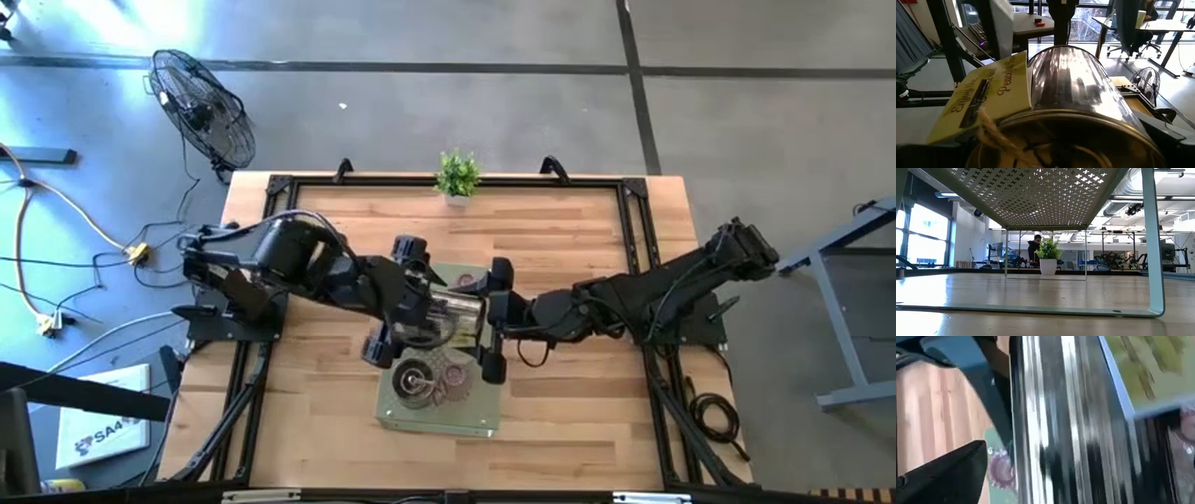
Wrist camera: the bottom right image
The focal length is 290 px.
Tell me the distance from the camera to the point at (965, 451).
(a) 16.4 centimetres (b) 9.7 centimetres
(b)
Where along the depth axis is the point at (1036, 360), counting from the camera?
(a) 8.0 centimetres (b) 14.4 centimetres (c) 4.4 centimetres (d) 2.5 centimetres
(b)
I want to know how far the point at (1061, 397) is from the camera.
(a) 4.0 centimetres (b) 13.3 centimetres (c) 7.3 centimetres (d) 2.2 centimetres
(b)
